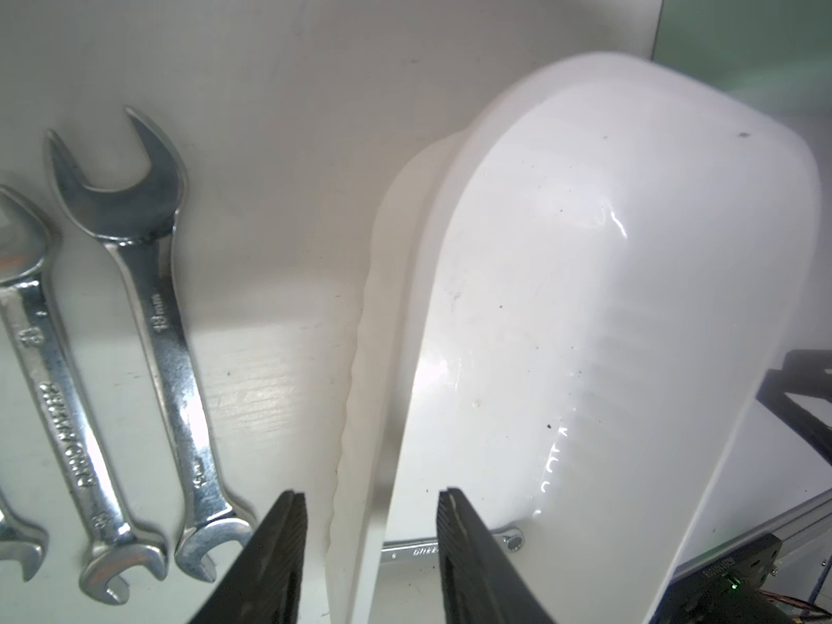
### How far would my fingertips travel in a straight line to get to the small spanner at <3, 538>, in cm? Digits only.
14.0

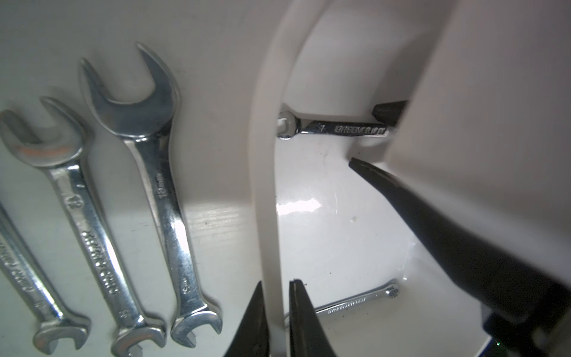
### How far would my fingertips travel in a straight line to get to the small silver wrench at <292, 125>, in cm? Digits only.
7.7

